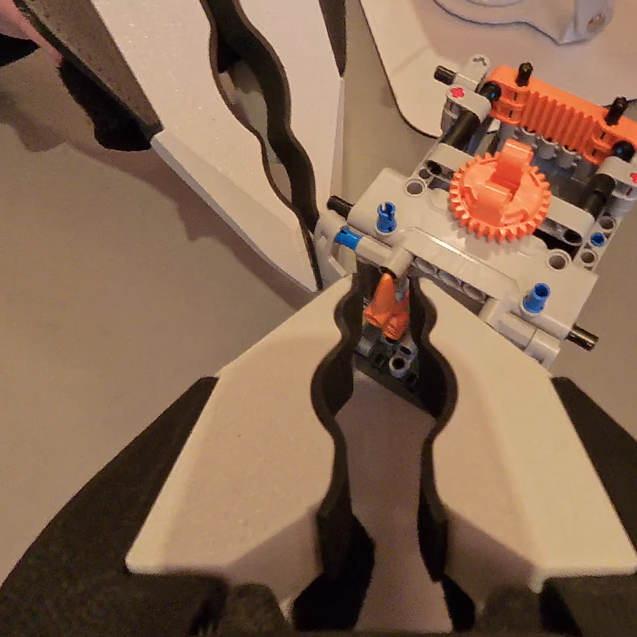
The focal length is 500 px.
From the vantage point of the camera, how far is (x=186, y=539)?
0.068m

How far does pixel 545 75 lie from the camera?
279 mm

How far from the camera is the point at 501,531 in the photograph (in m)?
0.064

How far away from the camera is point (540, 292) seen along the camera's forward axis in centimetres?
13.0

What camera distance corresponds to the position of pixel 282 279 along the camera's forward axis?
0.256 meters

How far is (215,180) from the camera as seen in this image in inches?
5.84

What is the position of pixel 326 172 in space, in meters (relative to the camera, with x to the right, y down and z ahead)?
(0.004, -0.046, 0.159)

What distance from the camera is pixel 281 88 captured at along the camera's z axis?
15.4 centimetres

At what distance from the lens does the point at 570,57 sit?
0.281 metres

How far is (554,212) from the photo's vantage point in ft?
0.469
